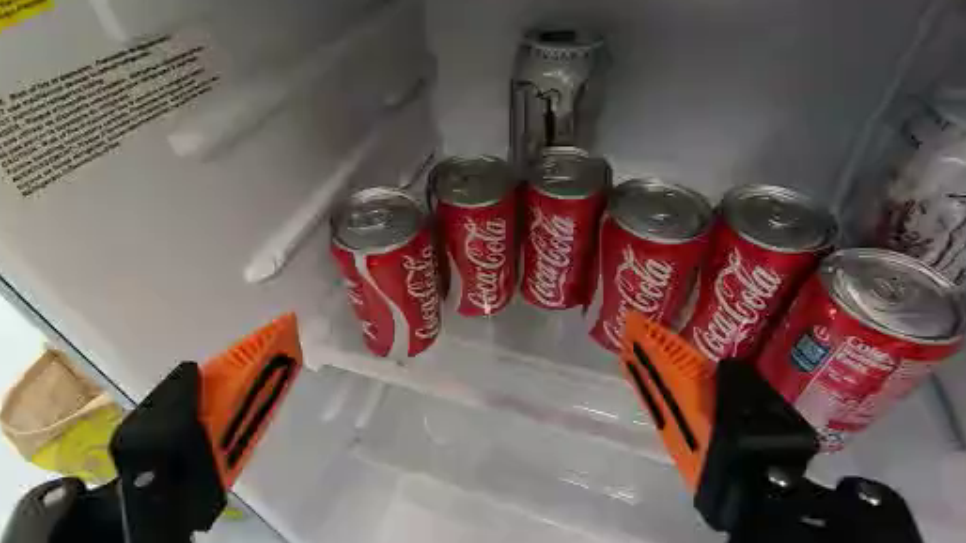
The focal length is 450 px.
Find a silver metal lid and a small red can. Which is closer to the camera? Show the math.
Silver metal lid: at (882, 288), depth ≈ 19.2 cm
Small red can: at (564, 181), depth ≈ 26.6 cm
Comparison: 19.2 < 26.6
Closer: silver metal lid
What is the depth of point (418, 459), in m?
0.410
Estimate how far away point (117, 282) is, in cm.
18.5
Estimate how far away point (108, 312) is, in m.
0.184
